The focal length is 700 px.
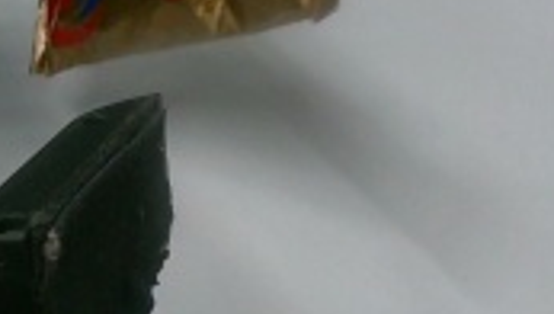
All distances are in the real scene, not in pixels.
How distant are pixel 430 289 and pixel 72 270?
0.245 metres

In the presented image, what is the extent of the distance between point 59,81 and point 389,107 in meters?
0.190

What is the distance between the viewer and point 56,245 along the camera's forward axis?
69mm

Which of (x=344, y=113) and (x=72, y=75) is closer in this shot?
(x=344, y=113)

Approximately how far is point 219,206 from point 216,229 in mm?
14

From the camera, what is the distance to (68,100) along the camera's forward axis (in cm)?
39.9

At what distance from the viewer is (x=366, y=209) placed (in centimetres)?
33.3

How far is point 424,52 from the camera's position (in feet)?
1.403

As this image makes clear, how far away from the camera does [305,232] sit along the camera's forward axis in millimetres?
324

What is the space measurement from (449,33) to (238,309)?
0.243 meters

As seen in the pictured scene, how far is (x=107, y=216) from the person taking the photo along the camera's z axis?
3.12 inches

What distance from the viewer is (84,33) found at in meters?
0.317

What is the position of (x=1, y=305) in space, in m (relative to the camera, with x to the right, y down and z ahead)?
(-0.025, 0.014, 0.069)

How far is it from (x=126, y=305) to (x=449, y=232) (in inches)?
10.07

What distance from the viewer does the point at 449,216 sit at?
32.7cm

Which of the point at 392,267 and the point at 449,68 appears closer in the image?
the point at 392,267

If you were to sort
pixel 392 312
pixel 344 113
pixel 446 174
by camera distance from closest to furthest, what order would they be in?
pixel 392 312, pixel 446 174, pixel 344 113

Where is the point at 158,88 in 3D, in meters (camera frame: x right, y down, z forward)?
(-0.067, -0.040, 0.408)

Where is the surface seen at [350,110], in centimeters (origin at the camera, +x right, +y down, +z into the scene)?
(4.2, -2.6, 38.7)

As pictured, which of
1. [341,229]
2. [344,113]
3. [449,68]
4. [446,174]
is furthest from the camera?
[449,68]

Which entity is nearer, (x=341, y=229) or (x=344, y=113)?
(x=341, y=229)

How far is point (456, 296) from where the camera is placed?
29.4 cm

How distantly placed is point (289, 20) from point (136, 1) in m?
0.077
